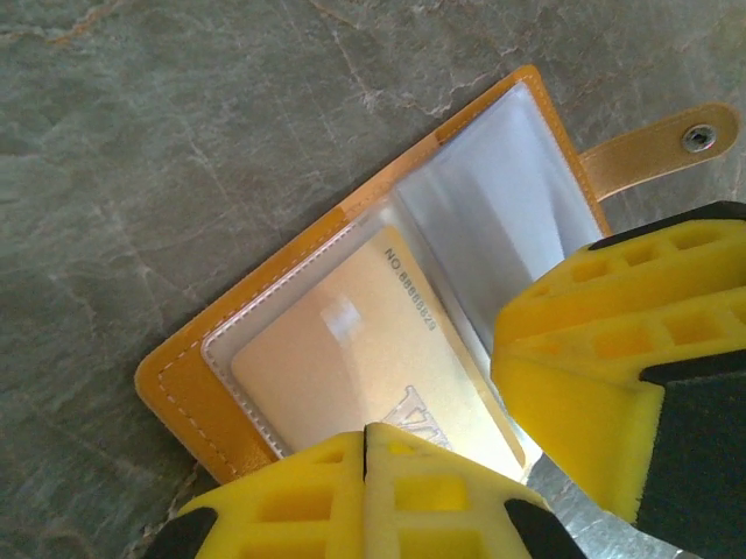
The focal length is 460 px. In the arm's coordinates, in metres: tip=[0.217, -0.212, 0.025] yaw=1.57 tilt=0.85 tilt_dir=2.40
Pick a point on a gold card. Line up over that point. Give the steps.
Gold card: pixel (373, 361)
Spot straight below the gripper: (328, 436)
Gap right in the image ~ 0.007 m
Gap up in the image ~ 0.017 m
Image right, in the arm's axes = (cos(yaw), sin(yaw)) = (cos(1.57), sin(1.57)) = (0.001, 1.000)
Image up, in the arm's axes = (-sin(yaw), cos(yaw)) = (-1.000, 0.001)
Move = gap right * image right + gap up * image up = 0.007 * (0.001, 1.000) + 0.017 * (-1.000, 0.001) = (-0.017, 0.007) m
Goal = tip + move = (0.217, -0.212) + (-0.017, 0.007) = (0.200, -0.205) m
Distance to move = sqrt((-0.017)**2 + 0.007**2) = 0.018 m
Lined up already (within 0.02 m)? 0.018 < 0.02, so yes
